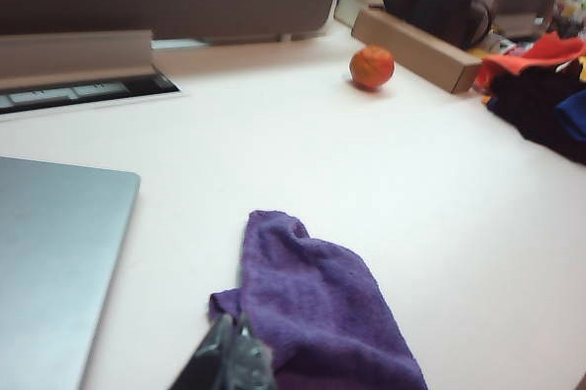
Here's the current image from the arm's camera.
Q1. By how much, and which way, is the laptop at <41, 227> off to the side of the gripper, in cm?
A1. Left: 19.2 centimetres.

Q2. Compute the depth of the laptop at <41, 227> in camera coordinates. (in cm)
A2. 38.1 centimetres.

